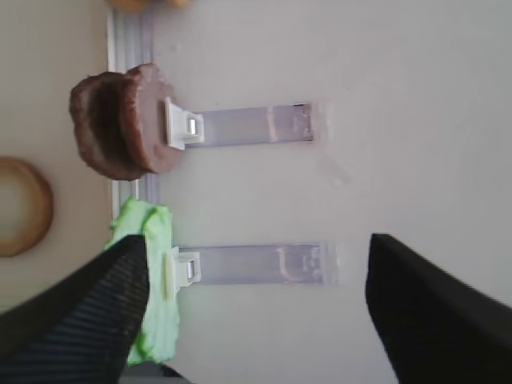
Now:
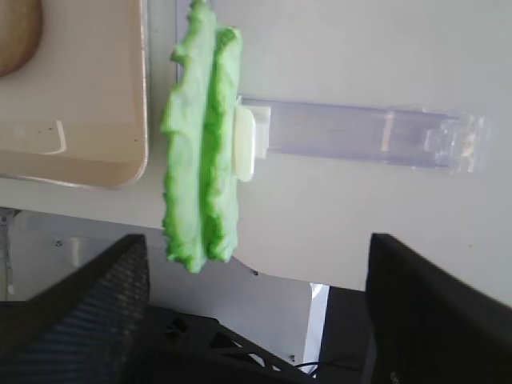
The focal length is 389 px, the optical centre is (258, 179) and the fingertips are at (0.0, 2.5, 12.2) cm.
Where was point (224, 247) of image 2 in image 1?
[152, 355]
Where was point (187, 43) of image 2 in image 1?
[119, 219]
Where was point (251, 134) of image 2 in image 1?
[174, 268]
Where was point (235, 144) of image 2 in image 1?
[163, 276]
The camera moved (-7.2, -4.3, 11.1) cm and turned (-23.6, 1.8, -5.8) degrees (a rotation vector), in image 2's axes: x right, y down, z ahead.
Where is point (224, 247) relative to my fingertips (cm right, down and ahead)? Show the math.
In image 1: (152, 355)
Lens distortion: small
With the camera's turn undone = (152, 355) rotated by (23.6, -1.8, 5.8) degrees = (140, 174)
Disparity in x = 140 - 224 = -84 px
Pixels from centre = 140 - 258 = -118 px
Depth = (focal length * move right - pixels from centre * move ahead) / disparity = (389 * (-7.2) - (-118) * 11.1) / (-84) = (-2800.8 - (-1309.8)) / (-84) = -1491 / (-84) = 17.8 cm
Right of the camera = (x - centre x) * depth / focal length = (224 - 258) * 17.8 / 389 = -1.6 cm
Down from the camera = (y - centre y) * depth / focal length = (247 - 179) * 17.8 / 389 = 3.1 cm
From the fingertips = (right, down, depth) - fingertips = (-1.6, 3.1, 17.8) - (0.0, 2.5, 12.2) = (-1.6, 0.6, 5.6) cm
Between the fingers? no
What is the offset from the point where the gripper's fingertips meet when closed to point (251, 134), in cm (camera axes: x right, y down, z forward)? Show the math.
In image 1: (174, 268)
Lens distortion: small
With the camera's turn undone = (174, 268) rotated by (23.6, -1.8, 5.8) degrees = (161, 96)
Disparity in x = 161 - 251 = -90 px
Pixels from centre = 161 - 258 = -97 px
Depth = (focal length * move right - pixels from centre * move ahead) / disparity = (389 * (-7.2) - (-97) * 11.1) / (-90) = (-2800.8 - (-1076.7)) / (-90) = -1724.1 / (-90) = 19.2 cm
Right of the camera = (x - centre x) * depth / focal length = (251 - 258) * 19.2 / 389 = -0.3 cm
Down from the camera = (y - centre y) * depth / focal length = (134 - 179) * 19.2 / 389 = -2.2 cm
From the fingertips = (right, down, depth) - fingertips = (-0.3, -2.2, 19.2) - (0.0, 2.5, 12.2) = (-0.3, -4.7, 7.0) cm
Between the fingers? no
